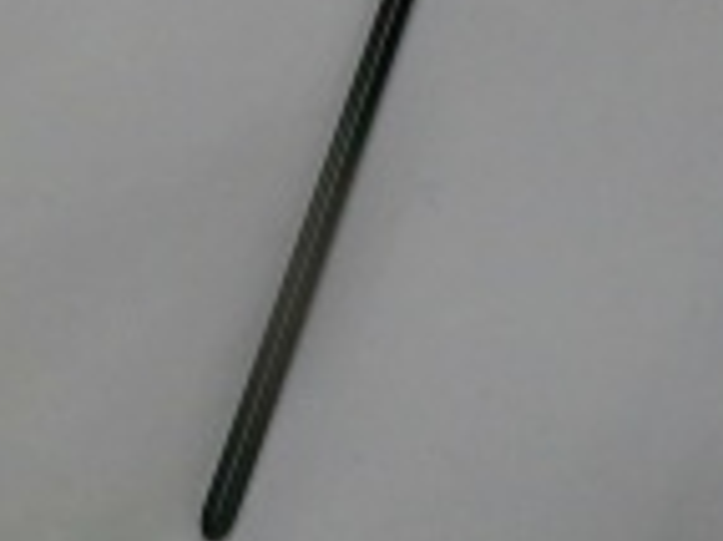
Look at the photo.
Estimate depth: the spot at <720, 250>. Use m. roughly 0.215 meters
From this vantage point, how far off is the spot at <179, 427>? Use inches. roughly 7.4 inches
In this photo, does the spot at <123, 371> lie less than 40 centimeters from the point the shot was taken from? yep
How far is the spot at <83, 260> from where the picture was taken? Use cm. roughly 19.5 centimeters
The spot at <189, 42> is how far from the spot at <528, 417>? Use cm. roughly 9.4 centimeters
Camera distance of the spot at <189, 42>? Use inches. roughly 8.3 inches
